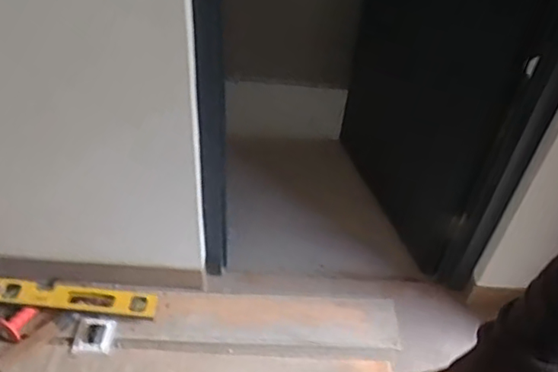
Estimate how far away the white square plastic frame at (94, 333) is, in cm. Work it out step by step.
Endpoints: (73, 335), (115, 335)
True size ≈ 10.4 cm
Size in the image = 115 − 73 = 42 px
Focal length ≈ 560 px
Distance = focal length × true size ÷ size in the image = 560 × 10.4 ÷ 42 = 138.7 cm
